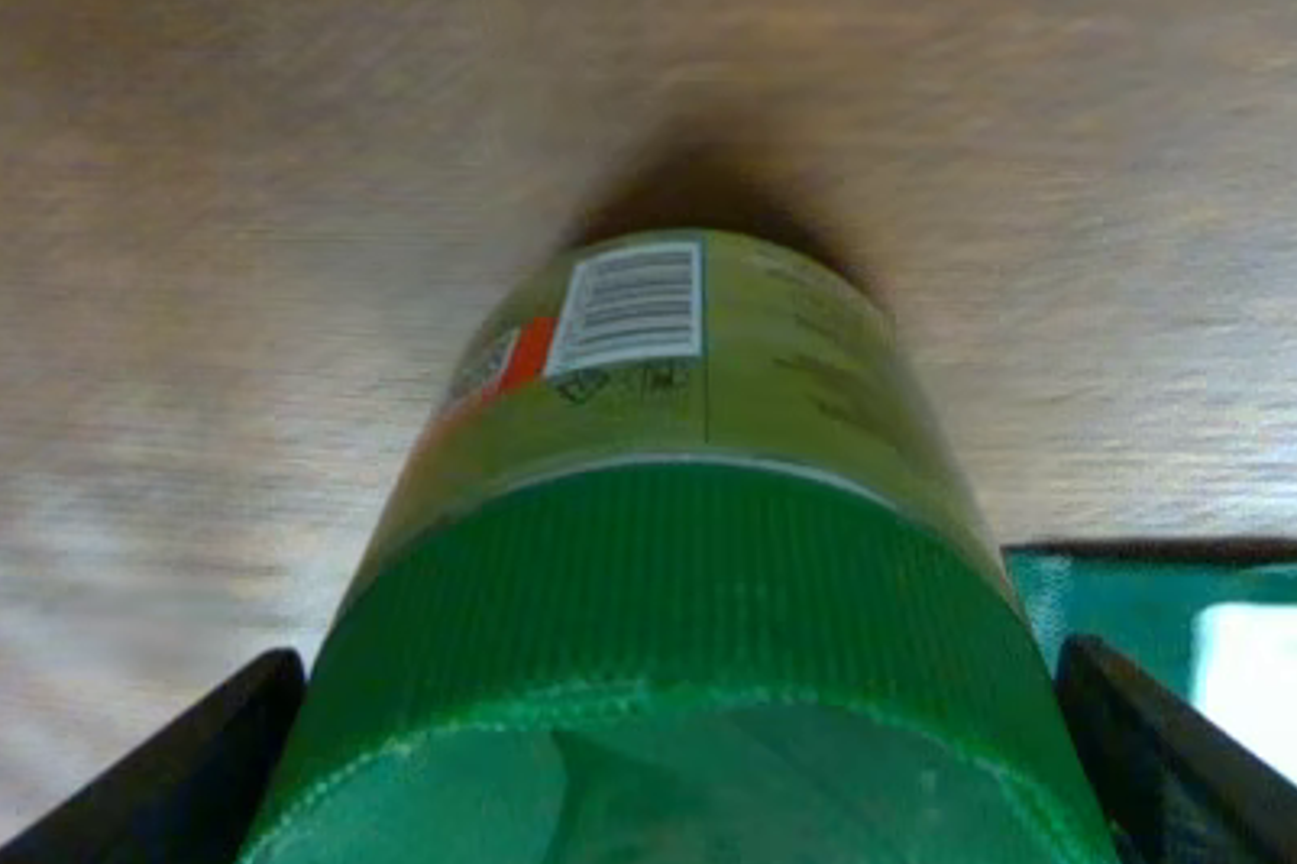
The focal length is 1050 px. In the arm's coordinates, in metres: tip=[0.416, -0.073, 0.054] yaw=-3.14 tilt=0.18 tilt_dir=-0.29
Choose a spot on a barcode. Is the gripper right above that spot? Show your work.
Barcode: pixel (635, 286)
Where the gripper would land: (762, 397)
Offset right in the image ~ -0.011 m
Offset up in the image ~ 0.028 m
Image right, in the arm's axes = (cos(yaw), sin(yaw)) = (cos(-3.14), sin(-3.14)) = (-1.000, -0.002)
Image up, in the arm's axes = (-sin(yaw), cos(yaw)) = (0.002, -1.000)
Move = offset right * image right + offset up * image up = -0.011 * (-1.000, -0.002) + 0.028 * (0.002, -1.000) = (0.011, -0.028) m
Target = tip + move = (0.416, -0.073) + (0.011, -0.028) = (0.427, -0.101) m
Distance to move = sqrt(0.011**2 + (-0.028)**2) = 0.030 m
Lined up (within 0.02 m)? 0.030 >= 0.02, so no
